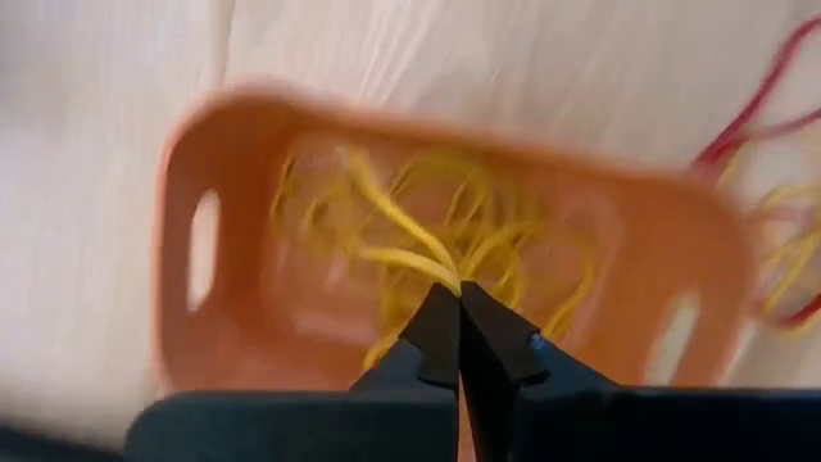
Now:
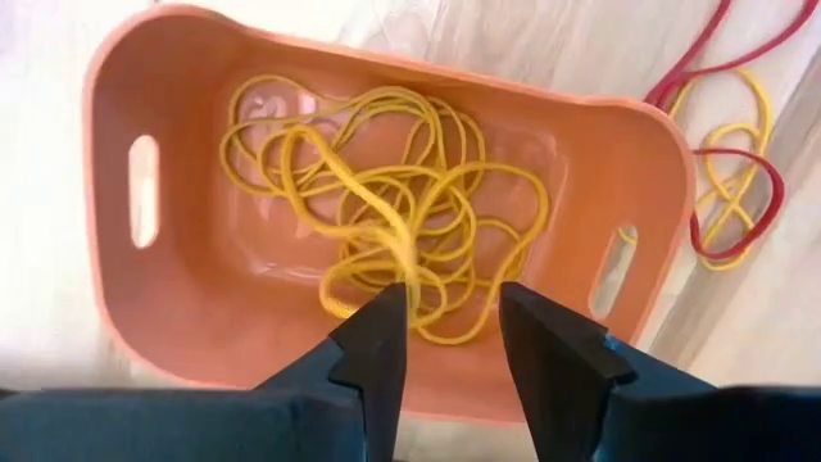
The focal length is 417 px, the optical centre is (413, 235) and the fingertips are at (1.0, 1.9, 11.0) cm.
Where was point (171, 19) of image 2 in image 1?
[242, 104]
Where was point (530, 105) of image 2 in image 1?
[578, 171]
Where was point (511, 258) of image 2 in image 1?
[559, 316]
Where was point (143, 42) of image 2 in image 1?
[215, 122]
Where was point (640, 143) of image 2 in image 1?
[688, 214]
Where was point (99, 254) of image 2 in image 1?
[158, 315]
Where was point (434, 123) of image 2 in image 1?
[480, 187]
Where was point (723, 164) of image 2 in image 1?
[784, 228]
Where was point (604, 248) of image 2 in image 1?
[661, 313]
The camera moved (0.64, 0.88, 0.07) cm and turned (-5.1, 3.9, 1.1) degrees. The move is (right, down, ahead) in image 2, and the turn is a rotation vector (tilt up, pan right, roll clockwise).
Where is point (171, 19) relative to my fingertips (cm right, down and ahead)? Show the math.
Same point in image 1: (242, 104)
Lens distortion: small
With the camera's turn undone = (242, 104) rotated by (5.1, -3.9, -1.1) degrees = (198, 61)
Parallax in y = 61 - 19 = 42 px
Pixels from centre = 61 - 235 = -174 px
Depth = (focal length · move down - pixels from centre · move ahead) / parallax = (417 · 0.88 - (-174) · 0.07) / 42 = (366.96 - (-12.18)) / 42 = 379.14 / 42 = 9.0 cm
Right of the camera = (x - centre x) · depth / focal length = (171 - 413) · 9.0 / 417 = -5.2 cm
Down from the camera = (y - centre y) · depth / focal length = (19 - 235) · 9.0 / 417 = -4.7 cm
Offset = (right, down, depth) - fingertips = (-5.2, -4.7, 9.0) - (1.0, 1.9, 11.0) = (-6.2, -6.6, -2.0) cm
Between the fingers? no
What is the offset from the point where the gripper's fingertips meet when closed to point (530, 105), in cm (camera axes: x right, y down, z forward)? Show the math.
Same point in image 1: (578, 171)
Lens distortion: small
With the camera's turn undone = (578, 171) rotated by (5.1, -3.9, -1.1) degrees = (547, 132)
Parallax in y = 132 - 105 = 27 px
Pixels from centre = 132 - 235 = -103 px
Depth = (focal length · move down - pixels from centre · move ahead) / parallax = (417 · 0.88 - (-103) · 0.07) / 27 = (366.96 - (-7.21)) / 27 = 374.17 / 27 = 13.9 cm
Right of the camera = (x - centre x) · depth / focal length = (530 - 413) · 13.9 / 417 = 3.9 cm
Down from the camera = (y - centre y) · depth / focal length = (105 - 235) · 13.9 / 417 = -4.3 cm
Offset = (right, down, depth) - fingertips = (3.9, -4.3, 13.9) - (1.0, 1.9, 11.0) = (2.9, -6.2, 2.9) cm
Between the fingers? no
